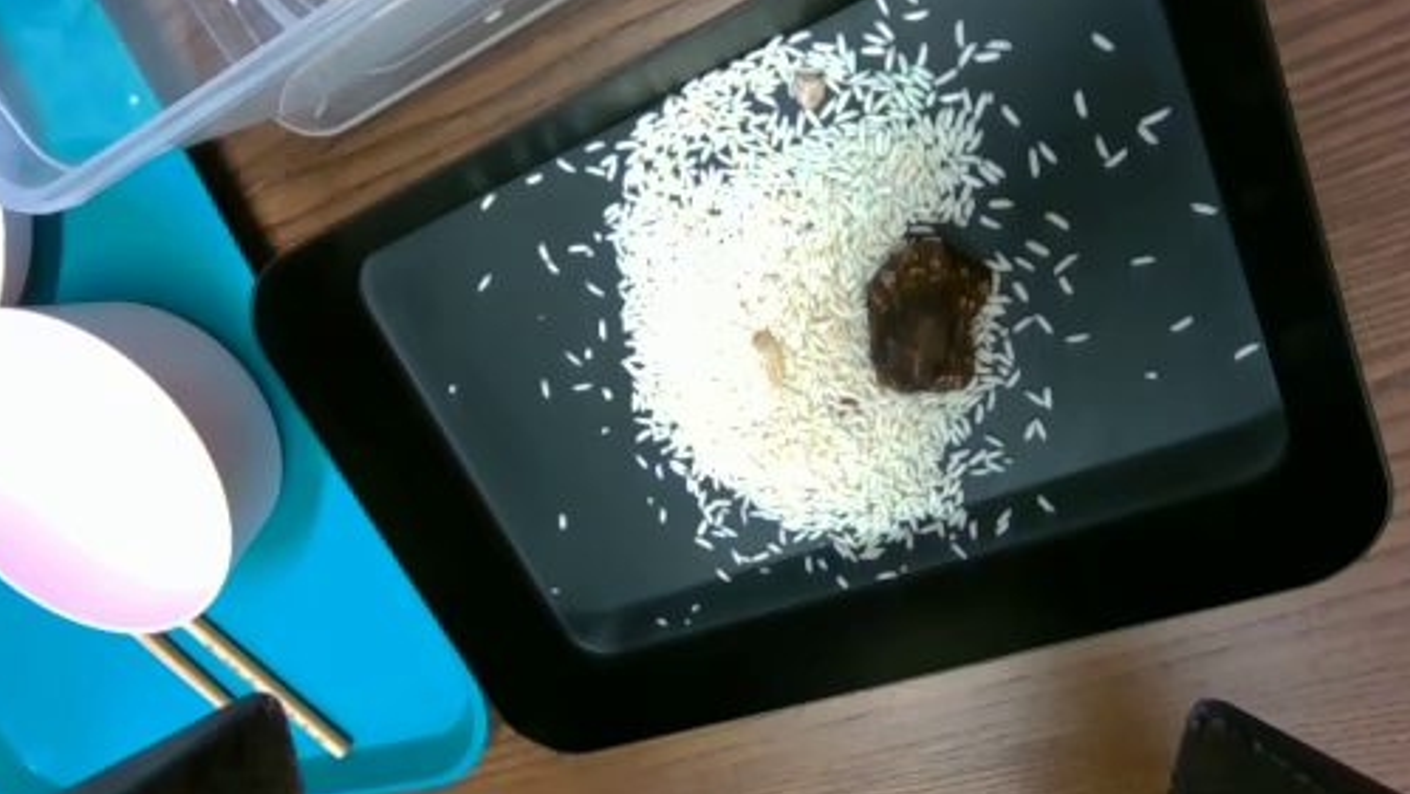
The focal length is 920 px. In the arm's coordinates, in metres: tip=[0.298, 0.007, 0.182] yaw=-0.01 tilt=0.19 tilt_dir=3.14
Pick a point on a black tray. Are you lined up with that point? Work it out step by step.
Black tray: at (1205, 473)
Spot straight below the gripper: (859, 269)
Offset right in the image ≈ 0.105 m
Offset up in the image ≈ -0.055 m
Image right, in the arm's axes = (cos(yaw), sin(yaw)) = (cos(-0.01), sin(-0.01)) = (1.000, -0.010)
Image up, in the arm's axes = (-sin(yaw), cos(yaw)) = (0.010, 1.000)
Move = offset right × image right + offset up × image up = 0.105 × (1.000, -0.010) + (-0.055) × (0.010, 1.000) = (0.104, -0.056) m
New position = tip + move = (0.298, 0.007) + (0.104, -0.056) = (0.402, -0.049) m
Distance to move = √(0.104² + (-0.056)²) = 0.118 m
Lined up (within 0.02 m)? 0.118 ≥ 0.02, so no
